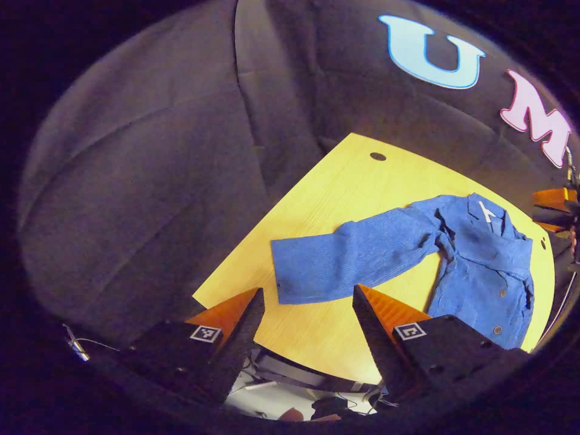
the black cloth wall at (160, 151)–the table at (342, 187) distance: 19.8 inches.
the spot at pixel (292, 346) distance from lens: 9.1 inches.
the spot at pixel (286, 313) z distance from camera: 10.5 inches.
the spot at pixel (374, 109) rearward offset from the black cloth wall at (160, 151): 3.0 inches.
